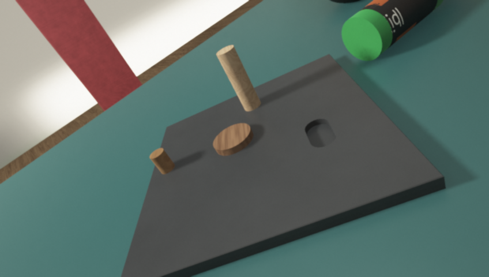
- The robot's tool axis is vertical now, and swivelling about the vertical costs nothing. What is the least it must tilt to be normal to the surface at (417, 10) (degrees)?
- roughly 88°
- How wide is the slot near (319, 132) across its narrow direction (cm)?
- roughly 2 cm
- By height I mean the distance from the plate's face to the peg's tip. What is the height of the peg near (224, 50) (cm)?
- roughly 6 cm
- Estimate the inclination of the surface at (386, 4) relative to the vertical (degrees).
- roughly 60°
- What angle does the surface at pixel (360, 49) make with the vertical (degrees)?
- roughly 0°
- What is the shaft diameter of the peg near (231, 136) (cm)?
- roughly 4 cm
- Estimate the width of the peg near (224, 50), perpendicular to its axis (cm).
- roughly 2 cm
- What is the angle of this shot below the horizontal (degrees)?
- roughly 30°
